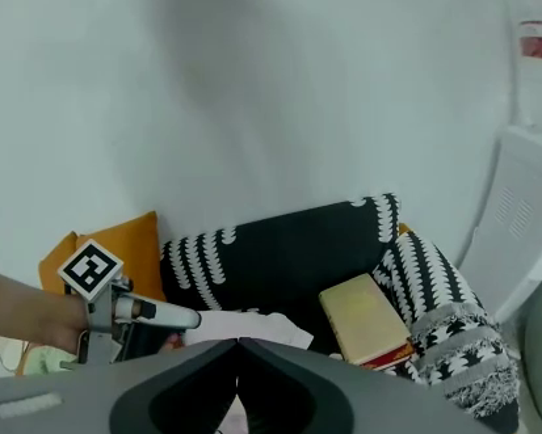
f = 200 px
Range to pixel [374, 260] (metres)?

Looking through the camera, pixel [374, 260] is about 0.577 m away.

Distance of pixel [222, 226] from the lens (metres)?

From where the picture was taken, pixel [222, 226] is about 0.619 m away.

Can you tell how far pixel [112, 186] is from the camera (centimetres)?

Pixel [112, 186] is at a depth of 52.1 cm.

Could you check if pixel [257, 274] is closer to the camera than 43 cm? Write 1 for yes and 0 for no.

0

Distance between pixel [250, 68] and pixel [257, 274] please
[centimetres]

The distance of pixel [250, 68] from pixel [257, 274] is about 56.1 cm.

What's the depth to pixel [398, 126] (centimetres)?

Looking through the camera, pixel [398, 126] is about 48.6 cm away.

